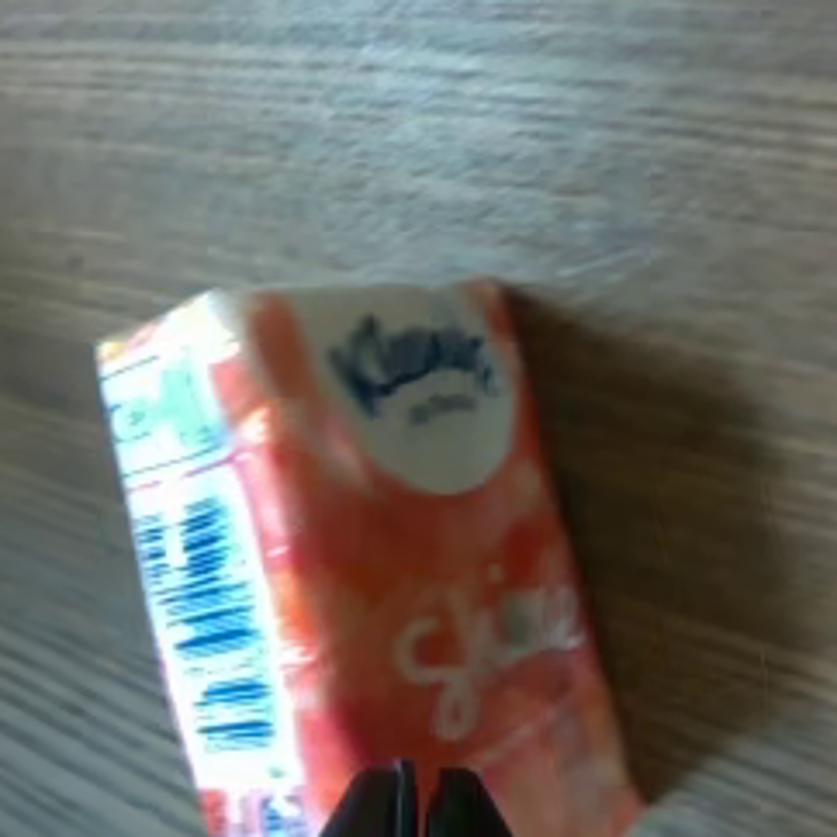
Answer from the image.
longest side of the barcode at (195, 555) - 0.026 m.
